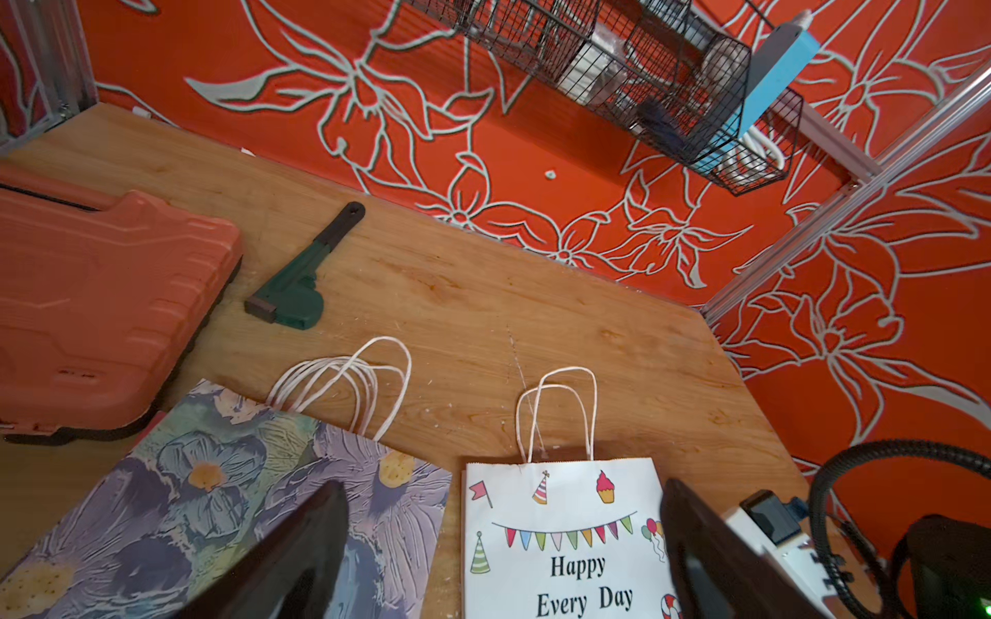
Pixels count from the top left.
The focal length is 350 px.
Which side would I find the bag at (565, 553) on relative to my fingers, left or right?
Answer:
Right.
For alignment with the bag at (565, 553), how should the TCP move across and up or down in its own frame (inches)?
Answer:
2.2 inches right and 9.3 inches down.
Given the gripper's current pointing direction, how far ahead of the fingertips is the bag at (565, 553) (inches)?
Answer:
4.5 inches.
